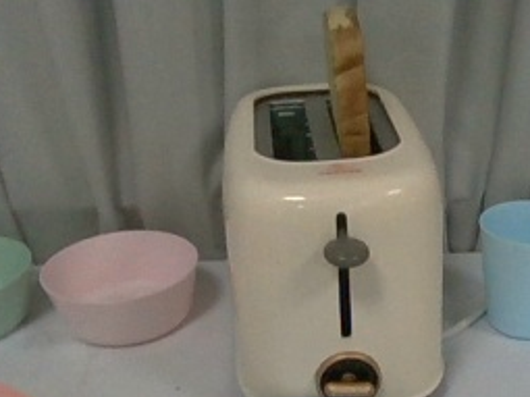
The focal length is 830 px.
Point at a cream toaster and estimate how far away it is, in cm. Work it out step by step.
Position in the image: (333, 240)
Endpoints: (227, 246), (441, 246)
Size in the image = 441 - 227 = 214 px
Real size ≈ 12.7 cm
Distance from the camera = focal length × real size / size in the image = 830 × 12.7 / 214 = 49.3 cm
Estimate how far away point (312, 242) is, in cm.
46.7
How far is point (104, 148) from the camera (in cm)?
66.5
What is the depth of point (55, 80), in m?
0.638
